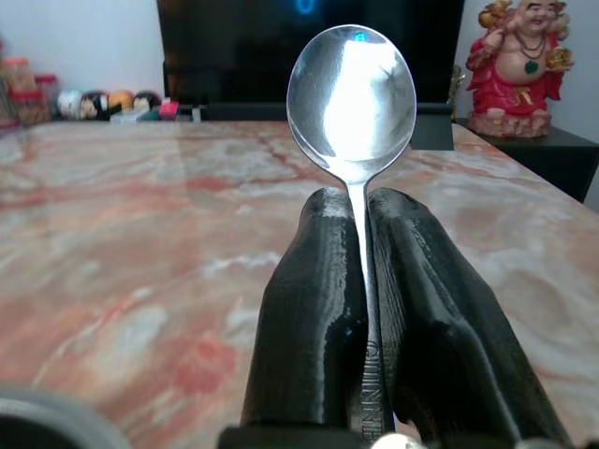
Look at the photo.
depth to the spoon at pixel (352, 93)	11.6 centimeters
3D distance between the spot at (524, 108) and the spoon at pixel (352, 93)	138.2 centimeters
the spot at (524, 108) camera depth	124.0 centimeters
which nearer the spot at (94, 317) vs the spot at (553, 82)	the spot at (94, 317)
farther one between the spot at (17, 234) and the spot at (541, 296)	the spot at (17, 234)
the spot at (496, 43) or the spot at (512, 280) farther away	the spot at (496, 43)
